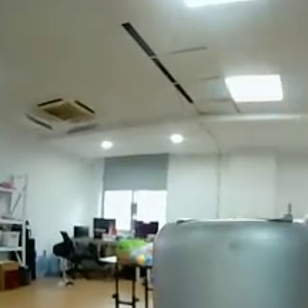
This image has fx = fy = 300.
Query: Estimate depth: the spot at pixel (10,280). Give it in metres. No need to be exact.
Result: 3.80 metres
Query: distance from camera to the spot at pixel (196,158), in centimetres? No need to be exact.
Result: 536 centimetres
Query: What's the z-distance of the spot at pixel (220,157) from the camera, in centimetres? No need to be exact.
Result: 518 centimetres
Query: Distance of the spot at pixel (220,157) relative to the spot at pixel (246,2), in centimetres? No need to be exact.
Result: 343 centimetres
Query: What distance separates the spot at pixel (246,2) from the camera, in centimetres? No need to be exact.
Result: 203 centimetres
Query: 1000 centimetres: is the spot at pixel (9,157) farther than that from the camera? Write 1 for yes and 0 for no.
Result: 0
